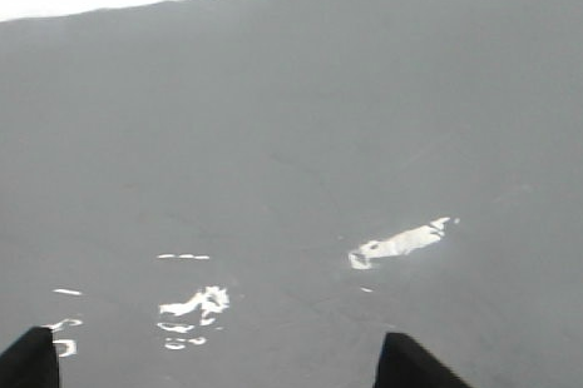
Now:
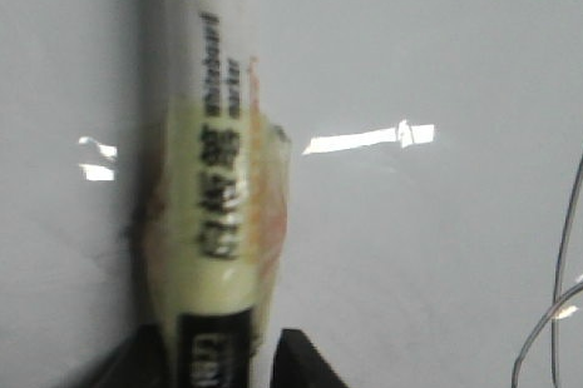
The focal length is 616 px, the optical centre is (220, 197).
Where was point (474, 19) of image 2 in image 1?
[475, 147]
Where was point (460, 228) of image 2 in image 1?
[503, 267]
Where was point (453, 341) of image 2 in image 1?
[520, 339]
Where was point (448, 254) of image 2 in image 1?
[500, 284]
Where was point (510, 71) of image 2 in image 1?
[505, 170]
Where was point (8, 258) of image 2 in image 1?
[268, 321]
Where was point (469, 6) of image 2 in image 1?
[470, 141]
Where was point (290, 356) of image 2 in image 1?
on the gripper
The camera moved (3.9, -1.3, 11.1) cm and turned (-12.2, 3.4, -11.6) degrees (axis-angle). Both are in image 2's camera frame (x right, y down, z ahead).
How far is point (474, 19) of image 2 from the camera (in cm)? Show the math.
In image 1: (475, 147)
Lens distortion: small
Without the rotation = (475, 147) rotated by (12.2, -3.4, 11.6) degrees = (459, 64)
Disparity in y = 64 - 19 = 45 px
Pixels from centre = 64 - 197 = -133 px
Depth = (focal length × move down - pixels from centre × move ahead) / disparity = (616 × (-1.3) - (-133) × 11.1) / 45 = (-800.8 - (-1476.3)) / 45 = 675.5 / 45 = 15.0 cm
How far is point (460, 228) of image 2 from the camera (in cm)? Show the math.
In image 1: (503, 267)
Lens distortion: small
Without the rotation = (503, 267) rotated by (12.2, -3.4, 11.6) degrees = (451, 186)
Disparity in y = 186 - 228 = -42 px
Pixels from centre = 186 - 197 = -11 px
Depth = (focal length × move down - pixels from centre × move ahead) / disparity = (616 × (-1.3) - (-11) × 11.1) / (-42) = (-800.8 - (-122.1)) / (-42) = -678.7 / (-42) = 16.2 cm
